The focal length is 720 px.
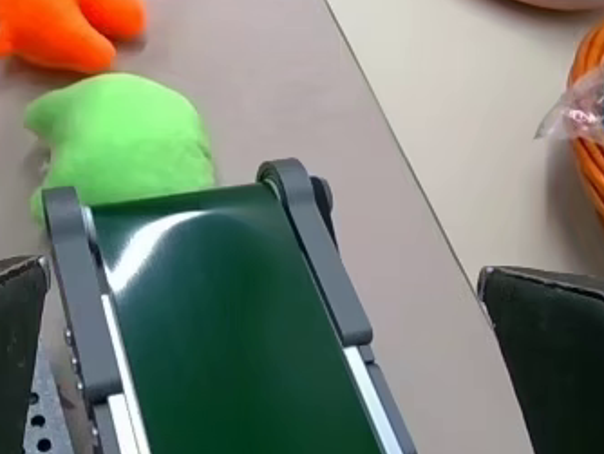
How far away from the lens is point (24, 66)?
15.29 inches

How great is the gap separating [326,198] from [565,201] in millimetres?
189

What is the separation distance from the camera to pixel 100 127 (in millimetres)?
315

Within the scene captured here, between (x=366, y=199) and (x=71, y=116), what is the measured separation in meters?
0.163

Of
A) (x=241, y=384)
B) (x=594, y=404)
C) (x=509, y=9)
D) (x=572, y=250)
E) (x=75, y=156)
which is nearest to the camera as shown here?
(x=594, y=404)

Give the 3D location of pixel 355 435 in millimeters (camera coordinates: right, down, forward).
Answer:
(16, 64, 222)

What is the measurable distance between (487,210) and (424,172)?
0.132ft

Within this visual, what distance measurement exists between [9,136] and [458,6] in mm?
313

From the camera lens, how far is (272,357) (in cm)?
23.1

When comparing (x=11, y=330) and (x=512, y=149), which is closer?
(x=11, y=330)

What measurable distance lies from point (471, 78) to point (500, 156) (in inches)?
2.46

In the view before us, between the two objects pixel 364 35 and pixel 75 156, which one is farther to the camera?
pixel 364 35

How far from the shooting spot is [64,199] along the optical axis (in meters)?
0.252

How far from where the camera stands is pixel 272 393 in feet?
0.732

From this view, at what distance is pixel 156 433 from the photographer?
20.8 centimetres

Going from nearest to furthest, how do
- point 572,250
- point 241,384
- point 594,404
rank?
point 594,404 → point 241,384 → point 572,250

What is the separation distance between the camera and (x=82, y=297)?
229 millimetres

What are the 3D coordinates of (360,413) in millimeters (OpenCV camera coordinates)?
(18, 59, 227)

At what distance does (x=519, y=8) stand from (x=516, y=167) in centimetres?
14.5

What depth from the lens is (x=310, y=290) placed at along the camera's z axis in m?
0.249

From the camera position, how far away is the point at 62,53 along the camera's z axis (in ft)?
1.205

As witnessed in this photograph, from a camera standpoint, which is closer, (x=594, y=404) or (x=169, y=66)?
(x=594, y=404)

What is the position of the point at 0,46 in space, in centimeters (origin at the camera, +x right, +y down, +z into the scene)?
(-15.9, -9.6, 36.1)
